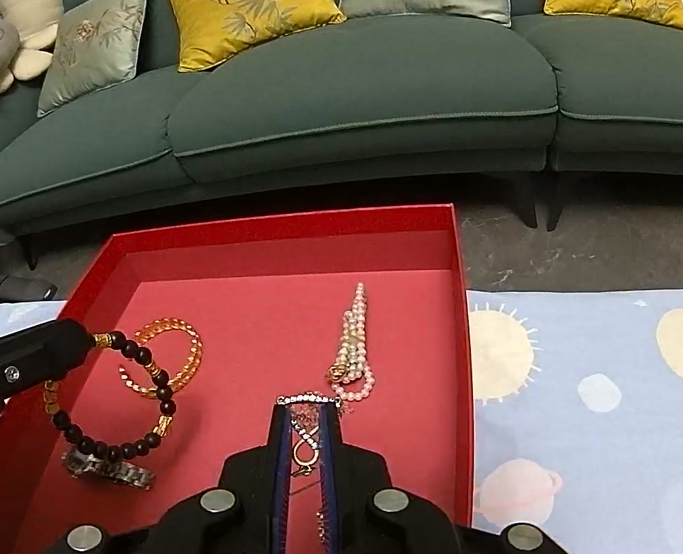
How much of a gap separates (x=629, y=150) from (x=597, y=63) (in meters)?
0.163

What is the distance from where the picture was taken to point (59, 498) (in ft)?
0.614

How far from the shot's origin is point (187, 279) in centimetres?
30.8

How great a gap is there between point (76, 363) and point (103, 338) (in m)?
0.021

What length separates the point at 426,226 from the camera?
25.2cm

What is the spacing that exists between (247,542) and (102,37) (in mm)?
1334

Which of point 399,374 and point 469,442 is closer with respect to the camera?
point 469,442

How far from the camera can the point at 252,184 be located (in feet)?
2.714

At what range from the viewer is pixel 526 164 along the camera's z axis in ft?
2.476

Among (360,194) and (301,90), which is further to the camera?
(360,194)

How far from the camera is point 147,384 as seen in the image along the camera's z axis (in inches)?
9.52

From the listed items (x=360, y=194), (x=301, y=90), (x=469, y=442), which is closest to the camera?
(x=469, y=442)

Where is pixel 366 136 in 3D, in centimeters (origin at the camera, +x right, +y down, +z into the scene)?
(4.4, -23.4, 69.7)

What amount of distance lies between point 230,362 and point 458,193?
869mm

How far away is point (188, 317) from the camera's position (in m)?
0.280

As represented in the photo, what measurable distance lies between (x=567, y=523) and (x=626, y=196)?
3.342ft

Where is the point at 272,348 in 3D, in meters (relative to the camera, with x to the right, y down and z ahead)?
(-0.040, 0.041, 0.250)

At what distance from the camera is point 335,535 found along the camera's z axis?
0.224 ft

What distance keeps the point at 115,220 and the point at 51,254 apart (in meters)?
0.257

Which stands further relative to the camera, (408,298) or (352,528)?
(408,298)

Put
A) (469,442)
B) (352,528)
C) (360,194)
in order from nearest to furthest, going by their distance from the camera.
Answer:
(352,528) < (469,442) < (360,194)

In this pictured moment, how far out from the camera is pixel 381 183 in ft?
3.597

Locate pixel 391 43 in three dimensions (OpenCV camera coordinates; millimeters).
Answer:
(101, -440, 735)
